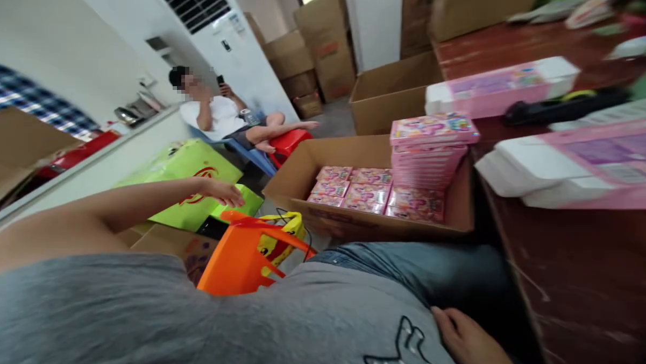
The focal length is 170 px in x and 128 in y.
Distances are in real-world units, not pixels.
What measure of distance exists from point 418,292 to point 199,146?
4.137 feet

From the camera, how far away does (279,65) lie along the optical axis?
1.72 metres

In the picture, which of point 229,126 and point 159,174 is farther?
point 229,126

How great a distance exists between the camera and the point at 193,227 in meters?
0.98

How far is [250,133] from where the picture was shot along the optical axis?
43.08 inches

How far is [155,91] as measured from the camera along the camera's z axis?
1.11 meters

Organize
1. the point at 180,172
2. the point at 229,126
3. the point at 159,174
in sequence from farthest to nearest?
the point at 229,126
the point at 180,172
the point at 159,174

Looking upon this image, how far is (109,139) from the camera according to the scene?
102.5 cm

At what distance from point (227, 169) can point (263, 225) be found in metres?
0.90

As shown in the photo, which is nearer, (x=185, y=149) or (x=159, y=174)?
(x=159, y=174)

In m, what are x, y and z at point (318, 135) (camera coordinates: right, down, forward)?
(-0.064, -0.702, 1.995)

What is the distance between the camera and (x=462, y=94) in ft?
2.02

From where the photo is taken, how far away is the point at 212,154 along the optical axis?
3.369 feet

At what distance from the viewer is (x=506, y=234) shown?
0.40 metres

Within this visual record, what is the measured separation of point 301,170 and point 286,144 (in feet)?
1.58

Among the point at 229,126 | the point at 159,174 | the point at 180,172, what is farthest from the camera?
the point at 229,126

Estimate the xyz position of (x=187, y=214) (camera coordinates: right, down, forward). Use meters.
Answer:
(-0.856, 0.276, 0.935)

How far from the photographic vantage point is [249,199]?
4.098 ft

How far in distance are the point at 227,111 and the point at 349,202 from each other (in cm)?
133.1

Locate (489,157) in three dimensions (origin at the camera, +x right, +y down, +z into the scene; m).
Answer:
(0.360, -0.071, 0.470)

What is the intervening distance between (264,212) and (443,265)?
113.2 cm

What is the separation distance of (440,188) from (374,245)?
49.6cm
